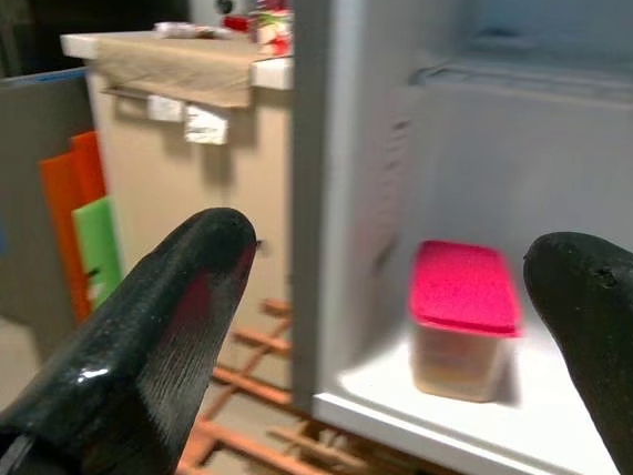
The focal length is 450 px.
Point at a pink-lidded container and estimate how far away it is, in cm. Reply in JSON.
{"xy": [463, 305], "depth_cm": 26.6}
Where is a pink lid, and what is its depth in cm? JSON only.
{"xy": [461, 281], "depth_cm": 28.6}
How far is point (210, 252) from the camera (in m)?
0.08
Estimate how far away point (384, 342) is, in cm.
31.7
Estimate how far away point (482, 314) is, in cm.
25.9
